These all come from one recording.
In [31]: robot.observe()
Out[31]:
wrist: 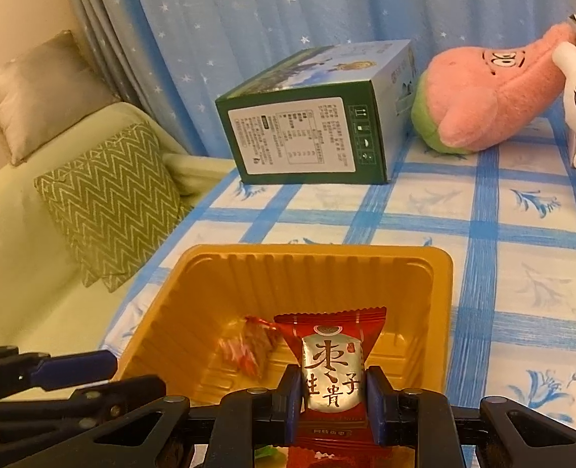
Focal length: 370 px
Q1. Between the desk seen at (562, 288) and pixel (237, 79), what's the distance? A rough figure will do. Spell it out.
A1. One hundred centimetres

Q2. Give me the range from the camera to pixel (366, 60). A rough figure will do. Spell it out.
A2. Forty-four centimetres

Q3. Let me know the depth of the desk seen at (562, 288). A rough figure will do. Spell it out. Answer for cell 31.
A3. Twenty-five centimetres

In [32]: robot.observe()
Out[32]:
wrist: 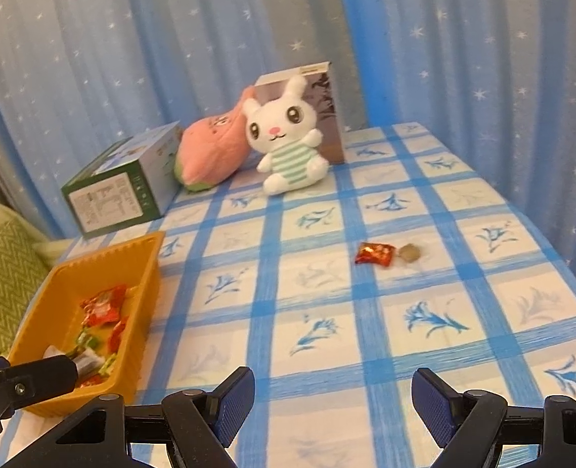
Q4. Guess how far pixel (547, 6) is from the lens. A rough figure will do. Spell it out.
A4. Fifty-five centimetres

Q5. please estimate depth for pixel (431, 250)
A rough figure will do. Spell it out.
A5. Forty-four centimetres

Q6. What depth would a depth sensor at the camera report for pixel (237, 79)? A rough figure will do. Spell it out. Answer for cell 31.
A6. One hundred four centimetres

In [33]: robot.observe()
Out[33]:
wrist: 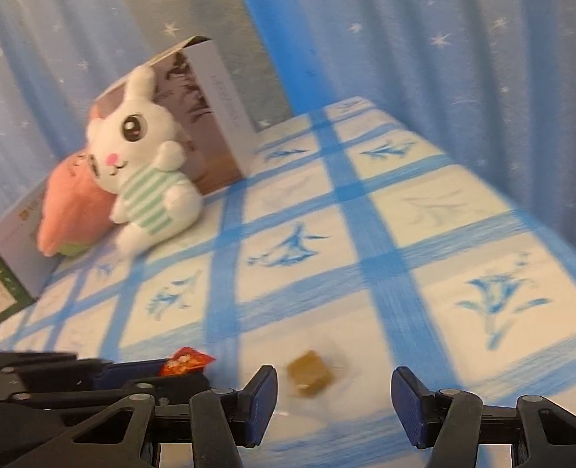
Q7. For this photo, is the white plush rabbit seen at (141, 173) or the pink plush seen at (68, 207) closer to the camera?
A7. The white plush rabbit

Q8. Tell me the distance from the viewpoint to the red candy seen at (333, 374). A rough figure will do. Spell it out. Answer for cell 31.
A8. Thirteen centimetres

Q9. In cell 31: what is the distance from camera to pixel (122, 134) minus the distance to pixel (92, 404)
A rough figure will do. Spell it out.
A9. Ninety-six centimetres

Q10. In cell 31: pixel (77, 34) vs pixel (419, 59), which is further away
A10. Pixel (77, 34)

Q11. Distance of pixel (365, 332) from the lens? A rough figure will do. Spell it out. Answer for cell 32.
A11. Thirty-six centimetres

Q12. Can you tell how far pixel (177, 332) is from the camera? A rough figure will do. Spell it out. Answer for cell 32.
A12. Forty-three centimetres

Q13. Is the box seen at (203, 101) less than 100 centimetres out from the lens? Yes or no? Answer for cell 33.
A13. Yes

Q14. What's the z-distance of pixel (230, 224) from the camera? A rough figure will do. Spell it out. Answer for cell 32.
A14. Sixty-one centimetres

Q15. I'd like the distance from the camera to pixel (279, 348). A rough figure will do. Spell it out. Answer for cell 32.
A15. Thirty-eight centimetres

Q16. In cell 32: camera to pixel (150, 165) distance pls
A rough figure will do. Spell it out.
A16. Sixty-nine centimetres

